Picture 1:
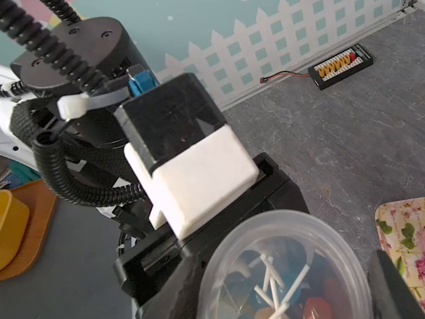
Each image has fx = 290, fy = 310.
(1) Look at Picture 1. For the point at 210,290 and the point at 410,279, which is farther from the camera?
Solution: The point at 410,279.
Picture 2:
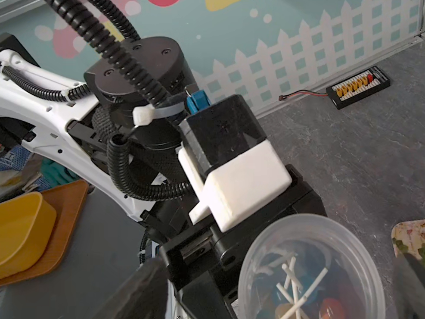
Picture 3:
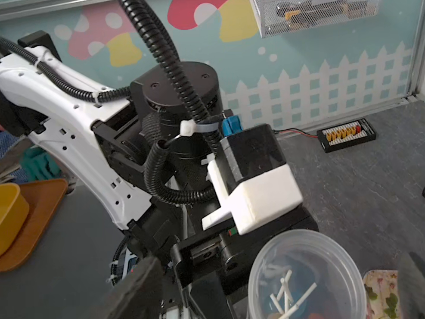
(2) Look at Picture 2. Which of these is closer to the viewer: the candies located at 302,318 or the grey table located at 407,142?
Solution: The candies are closest.
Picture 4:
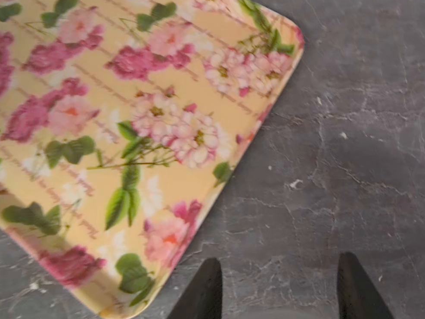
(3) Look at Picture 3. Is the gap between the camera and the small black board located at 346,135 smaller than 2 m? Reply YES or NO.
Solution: YES
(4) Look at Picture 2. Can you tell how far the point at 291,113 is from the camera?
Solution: Its depth is about 0.716 m.
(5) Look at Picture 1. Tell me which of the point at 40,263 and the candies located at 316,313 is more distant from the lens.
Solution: The point at 40,263 is more distant.
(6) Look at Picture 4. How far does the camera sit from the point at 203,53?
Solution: It's about 0.230 m away.
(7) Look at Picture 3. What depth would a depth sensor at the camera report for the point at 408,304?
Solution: The point at 408,304 sits about 0.086 m away.
